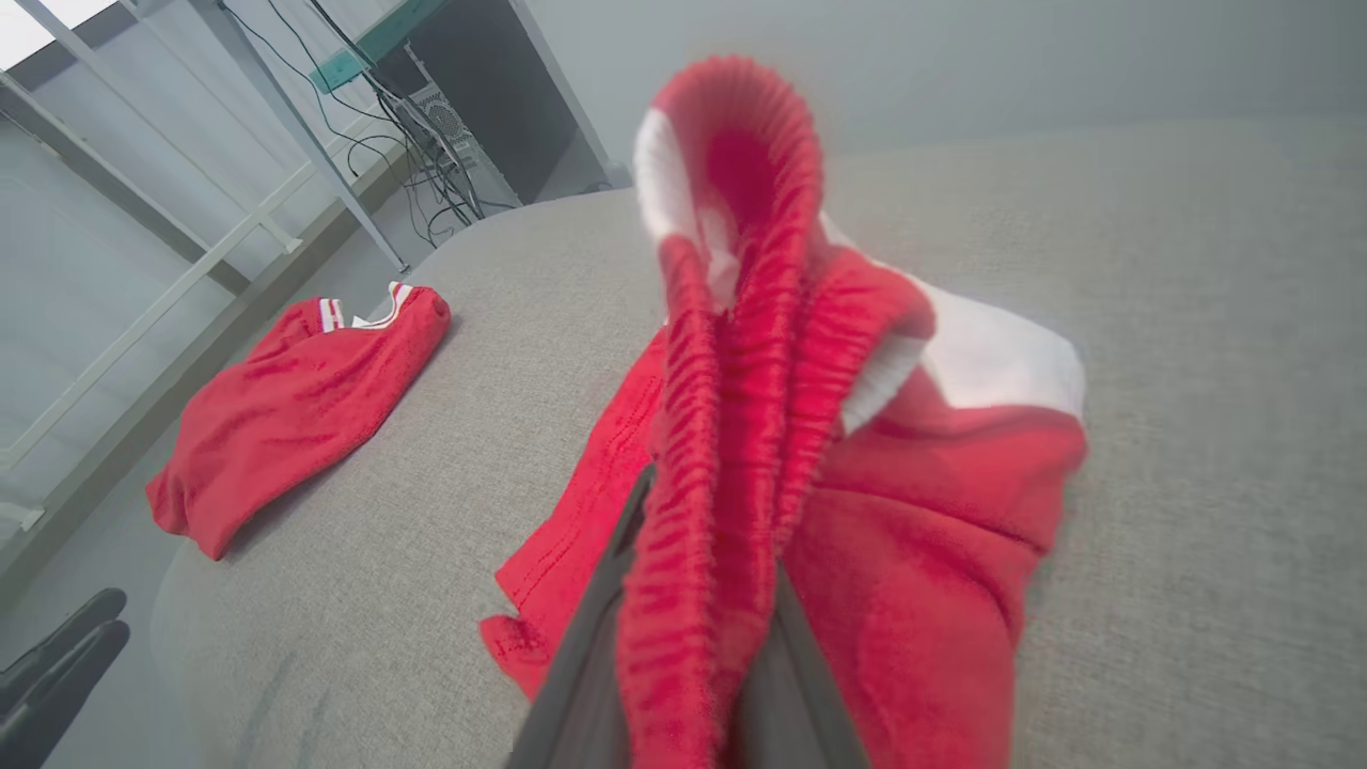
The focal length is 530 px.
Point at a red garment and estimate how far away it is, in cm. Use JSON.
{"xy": [296, 404], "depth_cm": 34.0}
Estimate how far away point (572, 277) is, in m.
0.37
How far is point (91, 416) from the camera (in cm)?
132.4
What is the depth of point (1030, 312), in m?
0.20
